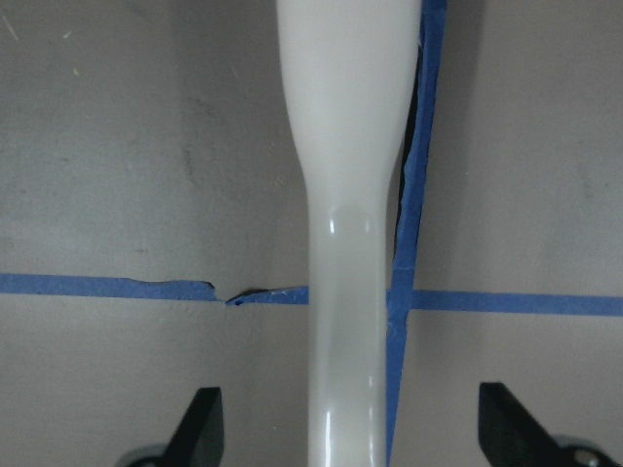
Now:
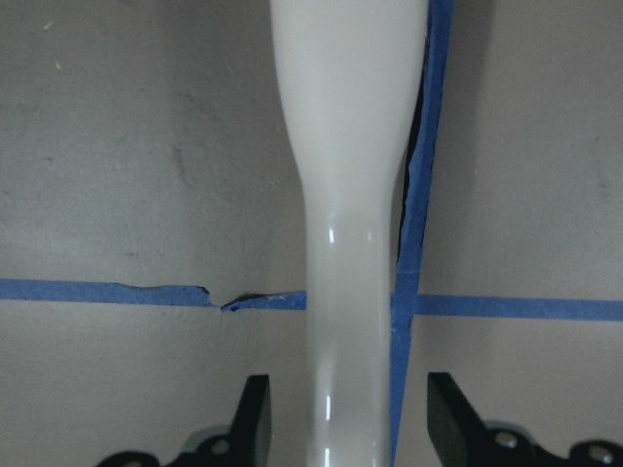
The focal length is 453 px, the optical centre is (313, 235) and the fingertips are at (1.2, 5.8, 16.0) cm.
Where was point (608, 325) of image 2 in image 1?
[594, 319]
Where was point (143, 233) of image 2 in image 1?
[153, 230]
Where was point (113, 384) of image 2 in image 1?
[121, 376]
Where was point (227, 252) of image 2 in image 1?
[232, 249]
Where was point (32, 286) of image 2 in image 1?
[46, 280]
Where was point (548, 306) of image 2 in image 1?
[537, 301]
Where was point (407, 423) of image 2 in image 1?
[402, 419]
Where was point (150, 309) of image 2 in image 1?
[158, 303]
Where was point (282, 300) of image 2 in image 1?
[284, 295]
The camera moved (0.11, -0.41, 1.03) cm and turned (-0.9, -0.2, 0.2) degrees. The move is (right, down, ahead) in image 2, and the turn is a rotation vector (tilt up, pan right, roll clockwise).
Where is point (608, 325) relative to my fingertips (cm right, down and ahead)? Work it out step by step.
In image 1: (594, 319)
Lens distortion: small
Without the rotation = (594, 319) rotated by (0.9, 0.2, -0.2) degrees = (596, 311)
Disparity in y = 311 - 325 = -14 px
Pixels from centre = 311 - 235 = 76 px
Depth = (focal length × move down - pixels from centre × move ahead) / disparity = (453 × (-0.41) - 76 × 1.03) / (-14) = (-185.73 - 78.28) / (-14) = -264.01 / (-14) = 18.9 cm
Right of the camera = (x - centre x) × depth / focal length = (608 - 313) × 18.9 / 453 = 12.3 cm
Down from the camera = (y - centre y) × depth / focal length = (325 - 235) × 18.9 / 453 = 3.8 cm
From the fingertips = (right, down, depth) - fingertips = (12.3, 3.8, 18.9) - (1.2, 5.8, 16.0) = (11.1, -2.0, 2.9) cm
Is that point where the fingertips would close? no
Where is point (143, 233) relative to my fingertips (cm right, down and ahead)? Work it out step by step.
In image 1: (153, 230)
Lens distortion: small
Without the rotation = (153, 230) rotated by (0.9, 0.2, -0.2) degrees = (155, 223)
Disparity in x = 155 - 143 = 12 px
Pixels from centre = 155 - 313 = -158 px
Depth = (focal length × move right - pixels from centre × move ahead) / disparity = (453 × 0.11 - (-158) × 1.03) / 12 = (49.83 - (-162.74)) / 12 = 212.57 / 12 = 17.7 cm
Right of the camera = (x - centre x) × depth / focal length = (143 - 313) × 17.7 / 453 = -6.6 cm
Down from the camera = (y - centre y) × depth / focal length = (233 - 235) × 17.7 / 453 = -0.1 cm
From the fingertips = (right, down, depth) - fingertips = (-6.6, -0.1, 17.7) - (1.2, 5.8, 16.0) = (-7.8, -5.9, 1.7) cm
Is that point where the fingertips would close? no
